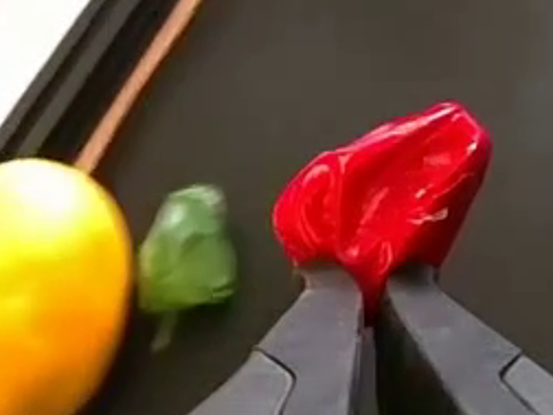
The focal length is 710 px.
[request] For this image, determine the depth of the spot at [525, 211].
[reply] Estimated at 207 mm.
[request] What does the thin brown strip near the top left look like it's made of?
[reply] It looks like wood.
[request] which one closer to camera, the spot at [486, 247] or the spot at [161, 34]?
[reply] The spot at [486, 247] is closest.
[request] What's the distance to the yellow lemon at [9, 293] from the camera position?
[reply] The camera is 177 mm from the yellow lemon at [9, 293].
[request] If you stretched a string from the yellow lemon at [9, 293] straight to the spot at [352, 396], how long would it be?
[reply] approx 130 mm
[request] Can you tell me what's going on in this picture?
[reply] A gripper is holding a crinkled, shiny red object over a dark surface, with a small green object and a rounded yellow-orange one off to the left.
